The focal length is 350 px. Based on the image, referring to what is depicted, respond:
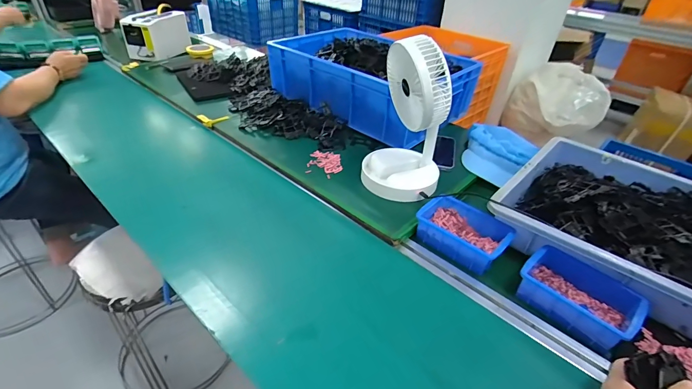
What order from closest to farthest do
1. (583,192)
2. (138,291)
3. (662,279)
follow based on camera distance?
(662,279) < (583,192) < (138,291)

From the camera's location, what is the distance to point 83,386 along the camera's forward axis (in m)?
1.342

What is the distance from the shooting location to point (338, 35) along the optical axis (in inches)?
42.96

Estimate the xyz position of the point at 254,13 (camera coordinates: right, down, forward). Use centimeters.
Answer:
(-62.0, -122.8, 239.2)

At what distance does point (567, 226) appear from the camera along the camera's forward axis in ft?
1.916

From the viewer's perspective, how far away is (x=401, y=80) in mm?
633

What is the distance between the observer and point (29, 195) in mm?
1084

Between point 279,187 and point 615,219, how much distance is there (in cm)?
59.3

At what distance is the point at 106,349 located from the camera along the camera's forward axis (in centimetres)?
137.2

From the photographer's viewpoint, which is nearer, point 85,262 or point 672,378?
point 672,378

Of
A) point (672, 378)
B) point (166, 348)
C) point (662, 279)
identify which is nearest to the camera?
point (672, 378)

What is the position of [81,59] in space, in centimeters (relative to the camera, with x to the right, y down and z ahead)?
(-81.9, -41.7, 109.4)

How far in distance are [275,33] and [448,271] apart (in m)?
2.416

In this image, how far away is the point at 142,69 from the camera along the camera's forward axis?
3.886 ft

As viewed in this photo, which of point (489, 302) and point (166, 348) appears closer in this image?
point (489, 302)

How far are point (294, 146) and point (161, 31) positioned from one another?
827 mm

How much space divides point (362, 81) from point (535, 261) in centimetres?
52.4

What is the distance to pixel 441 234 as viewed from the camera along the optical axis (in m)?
0.596

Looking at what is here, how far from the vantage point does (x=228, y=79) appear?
1.094 meters

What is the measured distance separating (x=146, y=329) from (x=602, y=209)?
1.330 meters

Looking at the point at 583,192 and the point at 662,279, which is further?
the point at 583,192

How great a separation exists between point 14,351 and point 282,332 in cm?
141.0

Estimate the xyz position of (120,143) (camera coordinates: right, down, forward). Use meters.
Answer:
(-0.538, -0.121, 0.844)
